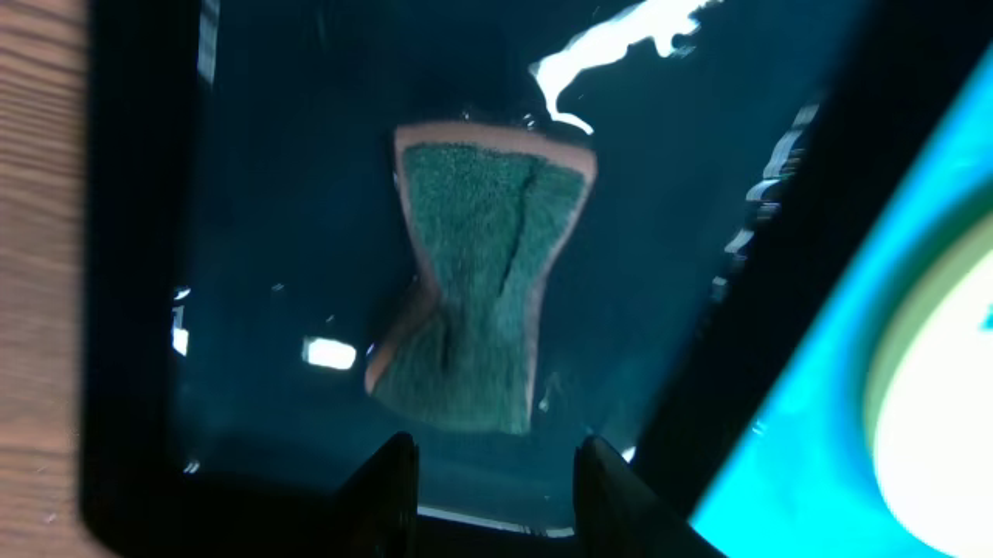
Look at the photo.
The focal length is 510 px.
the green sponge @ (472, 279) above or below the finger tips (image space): Above.
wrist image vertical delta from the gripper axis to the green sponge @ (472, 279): 1.0 cm up.
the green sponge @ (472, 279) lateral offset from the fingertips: 0.7 cm to the left.
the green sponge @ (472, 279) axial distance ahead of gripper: 5.7 cm.
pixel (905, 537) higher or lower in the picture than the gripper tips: Lower.
